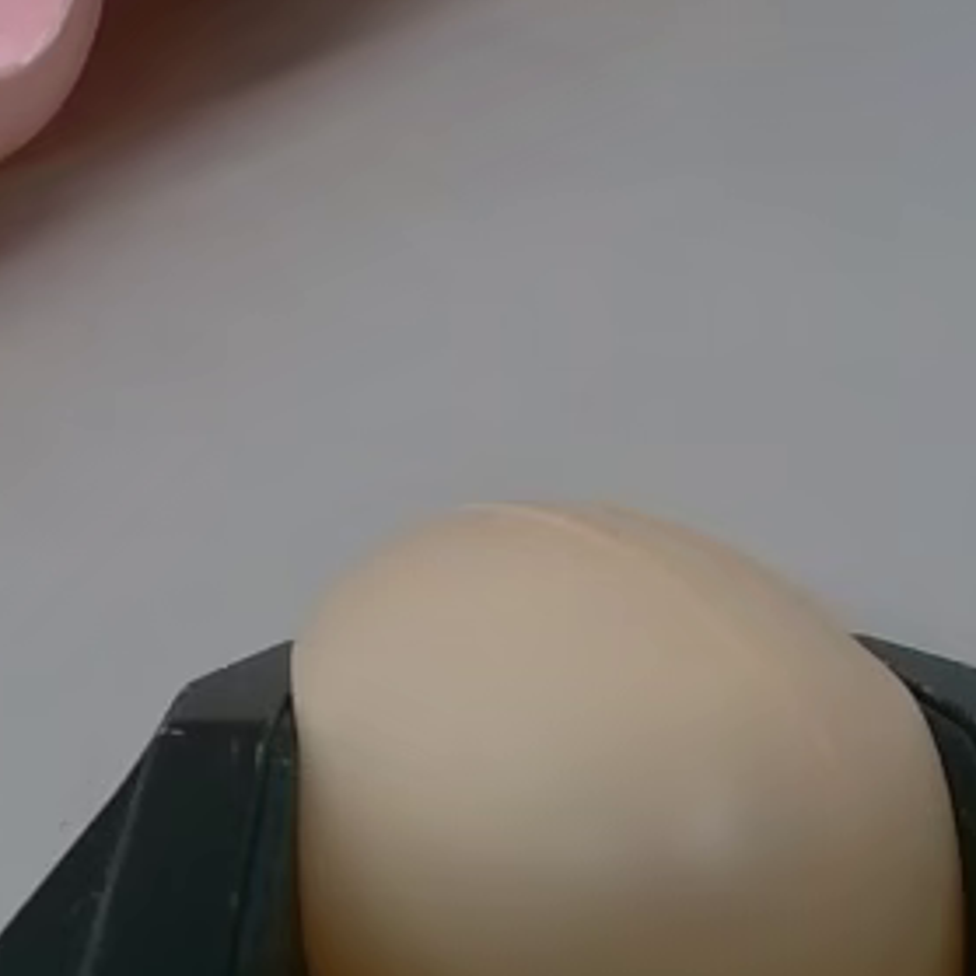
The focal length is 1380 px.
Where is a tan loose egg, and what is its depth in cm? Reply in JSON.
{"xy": [631, 858], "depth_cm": 6.9}
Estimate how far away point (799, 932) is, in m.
0.069
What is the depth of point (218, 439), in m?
0.129
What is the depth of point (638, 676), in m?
0.073
